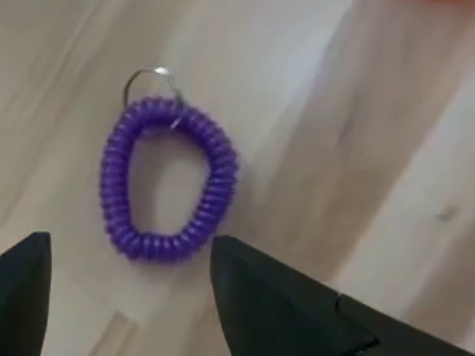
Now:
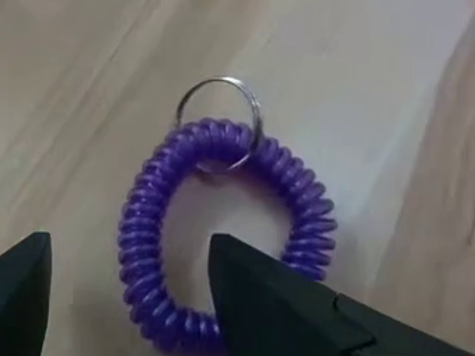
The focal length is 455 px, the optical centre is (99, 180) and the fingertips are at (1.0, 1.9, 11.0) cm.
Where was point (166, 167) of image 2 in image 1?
[122, 140]
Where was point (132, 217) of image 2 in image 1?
[106, 179]
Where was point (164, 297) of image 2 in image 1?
[131, 230]
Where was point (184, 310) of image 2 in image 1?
[144, 234]
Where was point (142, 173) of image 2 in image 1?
[108, 145]
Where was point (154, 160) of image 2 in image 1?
[115, 135]
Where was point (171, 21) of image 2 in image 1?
[127, 2]
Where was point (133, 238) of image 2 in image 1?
[110, 193]
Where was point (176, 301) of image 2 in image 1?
[139, 229]
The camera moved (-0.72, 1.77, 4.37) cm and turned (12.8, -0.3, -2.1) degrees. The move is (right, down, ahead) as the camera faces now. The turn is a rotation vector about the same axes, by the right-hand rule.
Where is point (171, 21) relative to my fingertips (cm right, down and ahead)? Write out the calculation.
In image 1: (127, 2)
Lens distortion: small
Corrected for the turn = (127, 2) rotated by (-12.8, 0.3, 2.1) degrees = (132, 112)
Shift in y = 112 - 21 = 91 px
Pixels from centre = 112 - 180 = -68 px
Depth = (focal length × move down - pixels from centre × move ahead) / shift = (455 × 1.77 - (-68) × 4.37) / 91 = (805.35 - (-297.16)) / 91 = 1102.51 / 91 = 12.1 cm
Right of the camera = (x - centre x) × depth / focal length = (171 - 99) × 12.1 / 455 = 1.9 cm
Down from the camera = (y - centre y) × depth / focal length = (21 - 180) × 12.1 / 455 = -4.2 cm
Offset = (right, down, depth) - fingertips = (1.9, -4.2, 12.1) - (1.0, 1.9, 11.0) = (0.9, -6.1, 1.1) cm
If I closed now, would that point be between the fingertips? no
